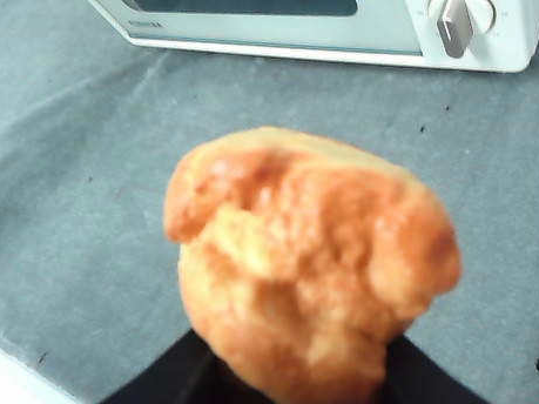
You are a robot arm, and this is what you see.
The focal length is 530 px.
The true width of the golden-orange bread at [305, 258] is 1.8 inches.
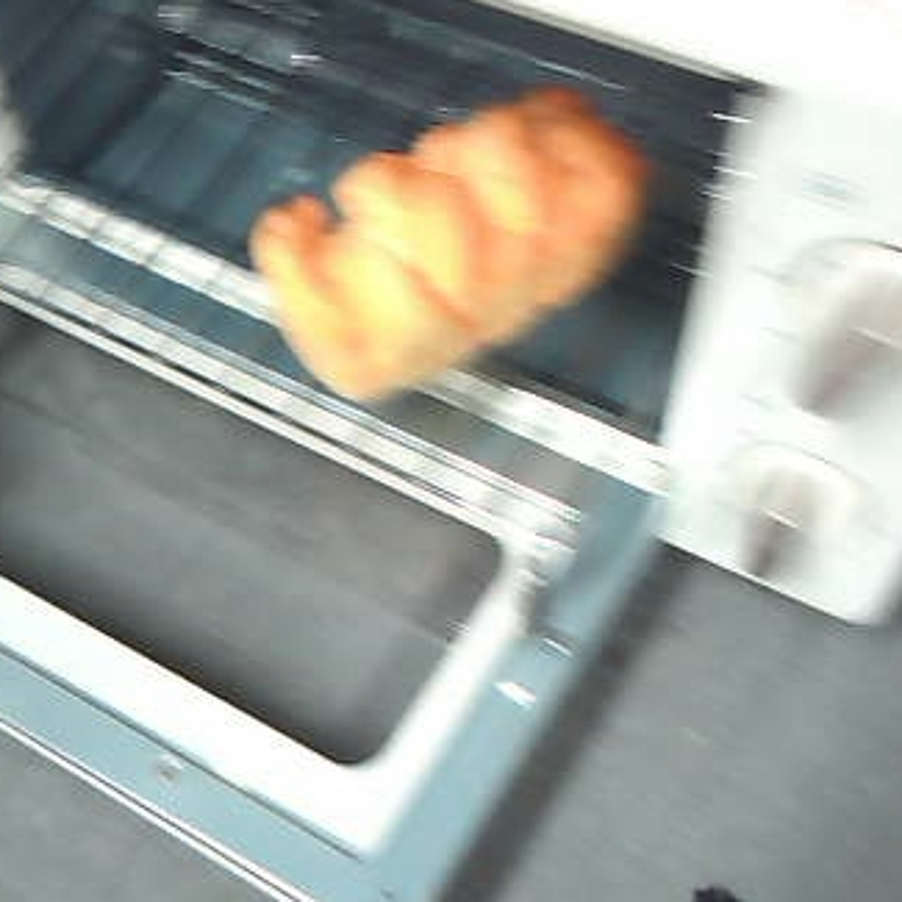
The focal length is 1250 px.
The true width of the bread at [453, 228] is 2.3 inches.
